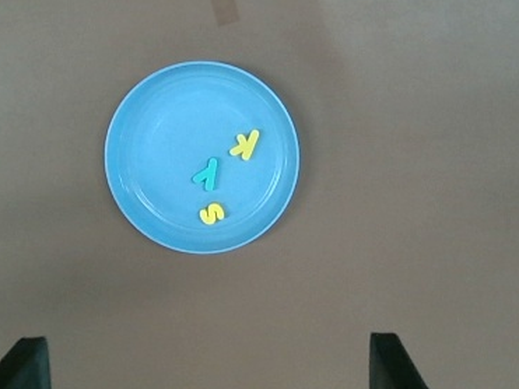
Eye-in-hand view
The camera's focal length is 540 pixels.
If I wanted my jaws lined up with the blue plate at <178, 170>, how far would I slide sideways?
Left: 0.062 m.
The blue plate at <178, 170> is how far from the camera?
About 0.573 m.
